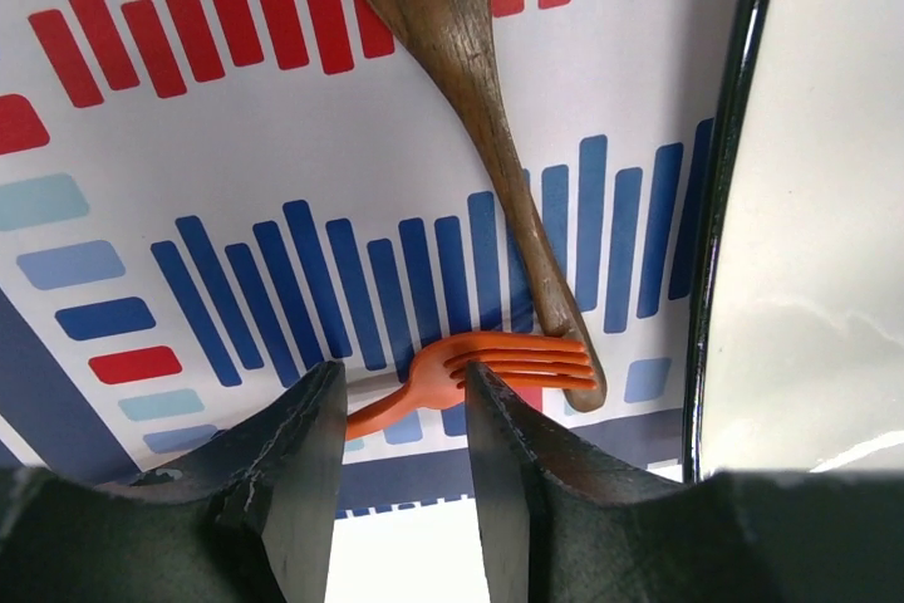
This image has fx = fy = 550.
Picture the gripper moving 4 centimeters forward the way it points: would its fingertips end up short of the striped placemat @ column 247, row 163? no
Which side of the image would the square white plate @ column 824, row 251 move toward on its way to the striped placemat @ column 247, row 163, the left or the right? left
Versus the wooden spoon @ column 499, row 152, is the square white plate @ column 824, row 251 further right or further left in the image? right
